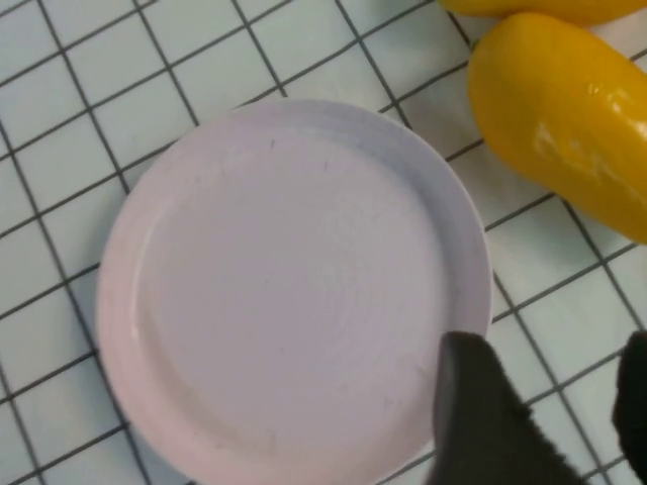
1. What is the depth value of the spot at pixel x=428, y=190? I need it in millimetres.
313mm
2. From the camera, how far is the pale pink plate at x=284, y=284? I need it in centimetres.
31.4cm
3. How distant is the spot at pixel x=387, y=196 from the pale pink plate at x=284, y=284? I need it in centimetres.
7.0cm
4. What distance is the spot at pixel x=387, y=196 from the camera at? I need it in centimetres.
31.5cm
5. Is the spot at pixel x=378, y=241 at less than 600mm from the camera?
yes
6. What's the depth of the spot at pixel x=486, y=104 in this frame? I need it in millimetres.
285mm
